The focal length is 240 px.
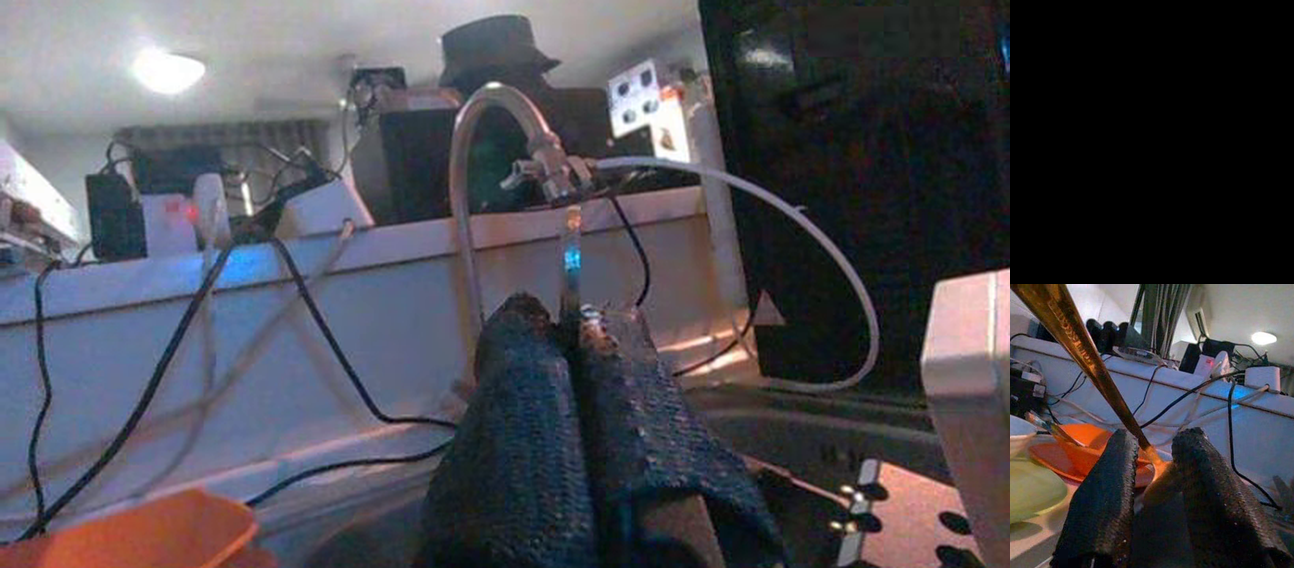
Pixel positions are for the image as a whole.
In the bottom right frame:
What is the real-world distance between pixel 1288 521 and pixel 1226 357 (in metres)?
0.358

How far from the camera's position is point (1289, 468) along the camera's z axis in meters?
0.482

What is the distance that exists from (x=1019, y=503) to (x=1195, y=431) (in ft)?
0.702

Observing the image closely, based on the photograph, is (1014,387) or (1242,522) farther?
(1014,387)

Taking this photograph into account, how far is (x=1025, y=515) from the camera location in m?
0.210

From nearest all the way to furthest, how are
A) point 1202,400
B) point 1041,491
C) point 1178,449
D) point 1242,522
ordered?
point 1242,522 < point 1178,449 < point 1041,491 < point 1202,400

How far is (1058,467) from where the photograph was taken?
359 millimetres

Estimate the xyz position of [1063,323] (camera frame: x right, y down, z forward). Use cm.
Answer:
(-3.4, -4.0, 8.9)

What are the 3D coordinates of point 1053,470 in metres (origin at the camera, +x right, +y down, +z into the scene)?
(-0.146, 0.065, 0.344)

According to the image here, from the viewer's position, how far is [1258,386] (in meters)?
0.482

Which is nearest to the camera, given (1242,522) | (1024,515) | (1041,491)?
(1242,522)

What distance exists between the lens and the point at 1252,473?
504 mm

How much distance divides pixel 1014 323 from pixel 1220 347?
2.186ft

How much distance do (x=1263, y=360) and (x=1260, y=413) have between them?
11.2 centimetres

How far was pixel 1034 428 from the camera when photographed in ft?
0.964

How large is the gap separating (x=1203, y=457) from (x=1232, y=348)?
55.8 cm

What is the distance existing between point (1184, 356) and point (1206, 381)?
0.147m

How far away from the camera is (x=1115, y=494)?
0.205 feet

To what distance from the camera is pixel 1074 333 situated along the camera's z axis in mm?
96

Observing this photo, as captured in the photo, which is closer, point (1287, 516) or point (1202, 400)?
point (1287, 516)

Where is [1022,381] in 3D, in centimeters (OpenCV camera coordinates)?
(-35.0, -12.0, 62.2)

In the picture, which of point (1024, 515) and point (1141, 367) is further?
point (1141, 367)

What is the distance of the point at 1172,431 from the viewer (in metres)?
0.570
